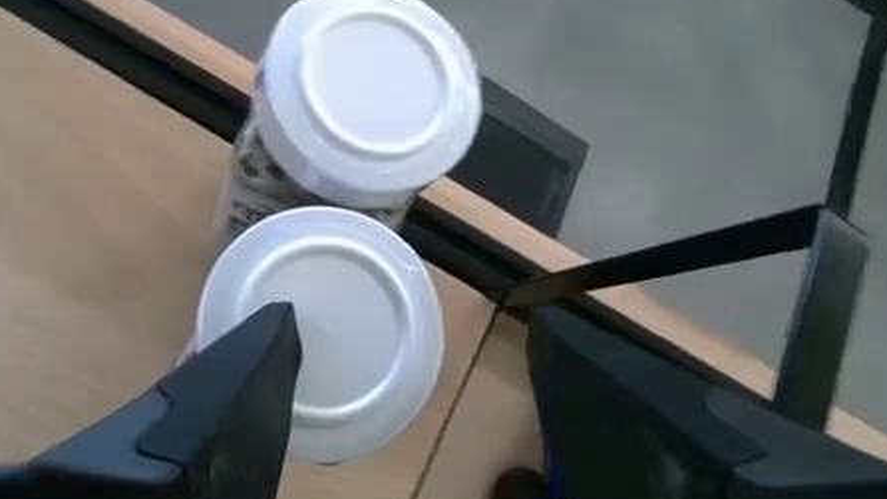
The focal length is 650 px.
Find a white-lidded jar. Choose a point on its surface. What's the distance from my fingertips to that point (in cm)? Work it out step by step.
Where the fingertips would meet: pixel (415, 332), depth ~ 10.9 cm
White-lidded jar: pixel (362, 126), depth ~ 12.4 cm
Ahead = object depth - fingertip depth = 12.4 - 10.9 = 1.5 cm
Right of the fingertips ~ -0.9 cm
Down from the fingertips ~ -3.7 cm
Straight-line distance = sqrt(ahead**2 + right**2 + down**2) = sqrt(1.5**2 + (-0.9)**2 + (-3.7)**2) = 4.1 cm
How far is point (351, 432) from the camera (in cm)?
11.3
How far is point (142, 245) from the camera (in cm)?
20.9
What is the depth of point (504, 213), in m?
0.300
